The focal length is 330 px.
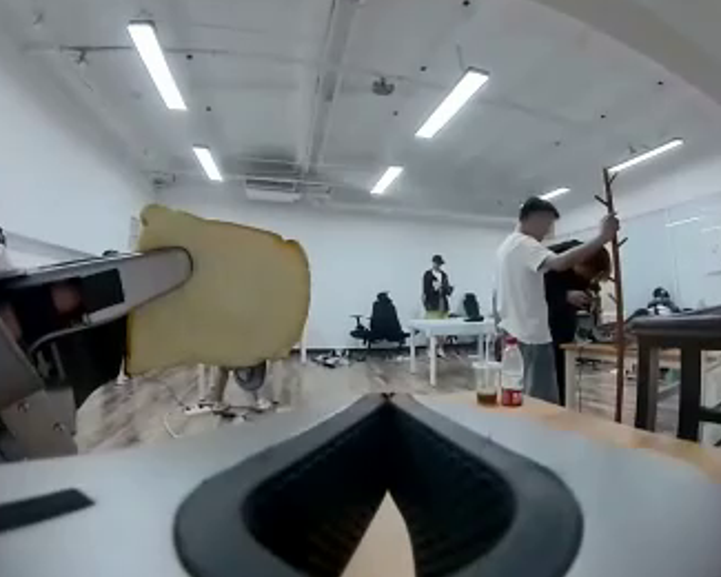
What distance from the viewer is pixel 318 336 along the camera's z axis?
639.5cm

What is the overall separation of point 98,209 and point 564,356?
5645 mm

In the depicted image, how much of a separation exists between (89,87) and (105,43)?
3.002ft

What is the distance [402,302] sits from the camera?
264.08 inches

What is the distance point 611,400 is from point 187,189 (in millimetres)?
7169

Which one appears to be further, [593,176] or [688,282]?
[593,176]

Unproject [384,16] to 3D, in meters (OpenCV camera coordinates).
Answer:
(0.188, -2.498, 2.485)

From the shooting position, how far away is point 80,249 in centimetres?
375.4

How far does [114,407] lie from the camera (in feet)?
9.621

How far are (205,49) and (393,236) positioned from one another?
4.708 metres

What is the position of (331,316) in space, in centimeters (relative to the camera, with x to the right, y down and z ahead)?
(-54.7, 53.1, 644.1)

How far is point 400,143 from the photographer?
198.92 inches

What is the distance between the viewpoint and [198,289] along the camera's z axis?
21.7 cm

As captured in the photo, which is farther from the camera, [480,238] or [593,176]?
[480,238]

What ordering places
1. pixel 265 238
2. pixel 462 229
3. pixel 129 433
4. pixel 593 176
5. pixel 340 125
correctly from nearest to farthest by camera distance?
pixel 265 238 → pixel 129 433 → pixel 340 125 → pixel 593 176 → pixel 462 229

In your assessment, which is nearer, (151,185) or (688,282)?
(688,282)

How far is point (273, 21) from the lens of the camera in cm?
239.0

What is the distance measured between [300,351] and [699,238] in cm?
681.3

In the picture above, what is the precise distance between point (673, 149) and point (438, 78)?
160.61 inches

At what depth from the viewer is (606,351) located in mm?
1688

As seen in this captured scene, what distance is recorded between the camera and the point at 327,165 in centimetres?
549.6

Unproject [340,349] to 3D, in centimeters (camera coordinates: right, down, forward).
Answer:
(-38.3, 117.0, 648.7)

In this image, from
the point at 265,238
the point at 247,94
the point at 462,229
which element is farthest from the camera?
the point at 462,229
